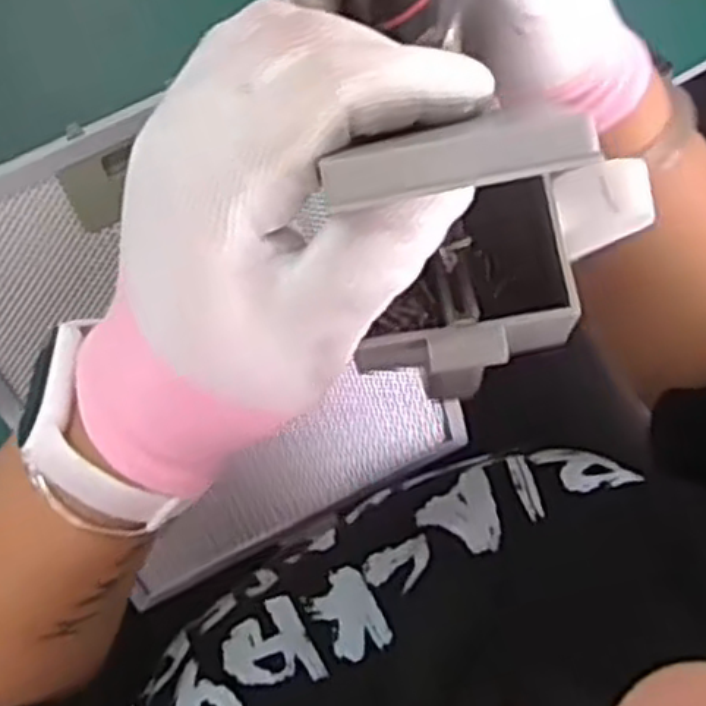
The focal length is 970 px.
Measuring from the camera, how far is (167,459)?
0.280m

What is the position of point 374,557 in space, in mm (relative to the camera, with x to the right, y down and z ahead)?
(8, 76, 372)

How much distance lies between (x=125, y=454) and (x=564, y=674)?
0.148 meters

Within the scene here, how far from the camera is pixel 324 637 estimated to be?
0.346m

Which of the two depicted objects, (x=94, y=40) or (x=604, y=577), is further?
(x=94, y=40)

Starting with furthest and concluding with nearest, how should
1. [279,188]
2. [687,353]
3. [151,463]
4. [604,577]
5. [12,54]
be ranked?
[12,54] > [687,353] > [604,577] > [151,463] > [279,188]

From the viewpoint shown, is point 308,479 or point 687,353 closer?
point 687,353

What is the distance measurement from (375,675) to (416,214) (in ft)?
0.591

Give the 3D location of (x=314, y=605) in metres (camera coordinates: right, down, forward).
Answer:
(-0.014, 0.090, 0.357)

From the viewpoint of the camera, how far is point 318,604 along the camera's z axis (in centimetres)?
35.8

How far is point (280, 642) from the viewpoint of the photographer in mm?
344

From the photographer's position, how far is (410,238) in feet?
0.710

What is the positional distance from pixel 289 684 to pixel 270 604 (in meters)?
0.036

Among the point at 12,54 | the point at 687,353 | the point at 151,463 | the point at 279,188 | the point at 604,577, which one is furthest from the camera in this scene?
the point at 12,54

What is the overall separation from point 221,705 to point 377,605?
0.064 metres

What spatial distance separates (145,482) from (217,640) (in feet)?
0.324

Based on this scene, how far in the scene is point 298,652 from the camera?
13.37 inches

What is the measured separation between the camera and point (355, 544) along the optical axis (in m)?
0.380

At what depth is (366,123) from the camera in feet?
0.726

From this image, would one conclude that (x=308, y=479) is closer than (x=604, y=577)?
No

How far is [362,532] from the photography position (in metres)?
0.385

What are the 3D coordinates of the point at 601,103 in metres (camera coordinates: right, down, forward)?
(0.088, -0.089, 0.345)

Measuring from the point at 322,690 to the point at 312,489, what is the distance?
0.344m
